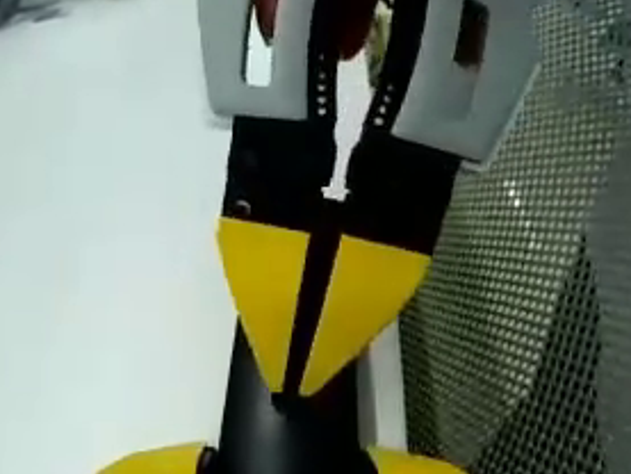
<question>How far apart are point <110, 169> and the black remote at pixel <285, 450> in real space, point to point?
a. 833 mm b. 186 mm c. 307 mm d. 506 mm</question>
<answer>b</answer>
<question>Point <260, 399> is how far from the camera?
a. 115 mm b. 56 mm</question>
<answer>a</answer>
<question>how much deeper in the frame is point <515, 283> than point <124, 418>
a. 18 mm b. 37 mm</question>
<answer>b</answer>
<question>Let me know the depth of the black remote at pixel <285, 450>.
a. 103 mm b. 304 mm c. 212 mm d. 148 mm</question>
<answer>a</answer>
<question>Report the depth value at point <12, 338>.
a. 254 mm b. 152 mm c. 55 mm d. 91 mm</question>
<answer>b</answer>
<question>Estimate the distance that separates point <92, 103> and point <515, 283>.
a. 151 mm b. 280 mm</question>
<answer>b</answer>
